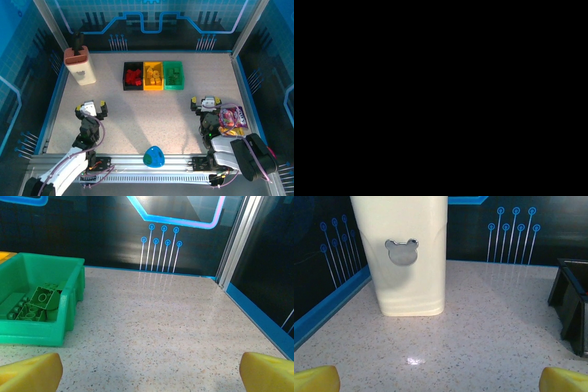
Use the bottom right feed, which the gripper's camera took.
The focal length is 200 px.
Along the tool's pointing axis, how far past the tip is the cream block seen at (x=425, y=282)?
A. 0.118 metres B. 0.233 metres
B
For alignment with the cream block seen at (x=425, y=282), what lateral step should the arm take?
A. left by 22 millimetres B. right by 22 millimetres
A
